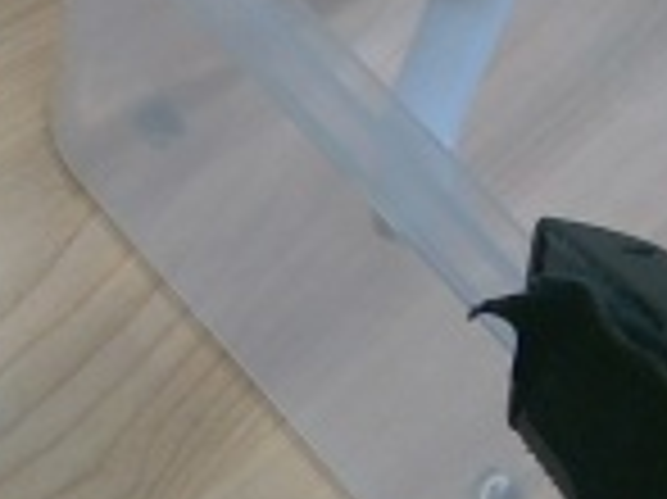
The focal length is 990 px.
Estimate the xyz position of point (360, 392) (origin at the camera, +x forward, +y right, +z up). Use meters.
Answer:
(0.226, 0.005, -0.033)

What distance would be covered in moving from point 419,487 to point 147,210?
3.45 inches

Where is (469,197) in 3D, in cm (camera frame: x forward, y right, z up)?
(13.9, 1.8, 0.7)

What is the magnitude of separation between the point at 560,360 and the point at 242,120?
0.301 ft

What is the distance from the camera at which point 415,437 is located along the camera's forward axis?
22.9 cm

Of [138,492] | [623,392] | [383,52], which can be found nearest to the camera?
[623,392]

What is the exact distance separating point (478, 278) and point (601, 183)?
0.153m

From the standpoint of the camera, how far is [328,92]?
141 mm

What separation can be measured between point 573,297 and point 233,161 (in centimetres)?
10.1

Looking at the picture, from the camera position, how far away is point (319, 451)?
8.79 inches

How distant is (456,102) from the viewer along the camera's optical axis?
14.1 centimetres

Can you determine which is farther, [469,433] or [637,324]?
[469,433]

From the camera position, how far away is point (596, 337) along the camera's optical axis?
3.79 inches

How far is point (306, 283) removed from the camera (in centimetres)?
20.5

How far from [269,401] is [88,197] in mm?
65

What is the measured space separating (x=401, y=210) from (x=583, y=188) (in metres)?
0.149

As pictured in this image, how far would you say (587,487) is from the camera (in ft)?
0.323

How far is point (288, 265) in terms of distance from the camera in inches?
8.01

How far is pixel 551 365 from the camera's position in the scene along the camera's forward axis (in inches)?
4.12

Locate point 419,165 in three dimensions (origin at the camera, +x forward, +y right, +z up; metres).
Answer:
(0.139, 0.011, 0.011)

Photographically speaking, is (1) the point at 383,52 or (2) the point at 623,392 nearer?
(2) the point at 623,392

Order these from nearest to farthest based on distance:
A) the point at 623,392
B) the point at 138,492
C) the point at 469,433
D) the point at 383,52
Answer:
the point at 623,392
the point at 138,492
the point at 469,433
the point at 383,52
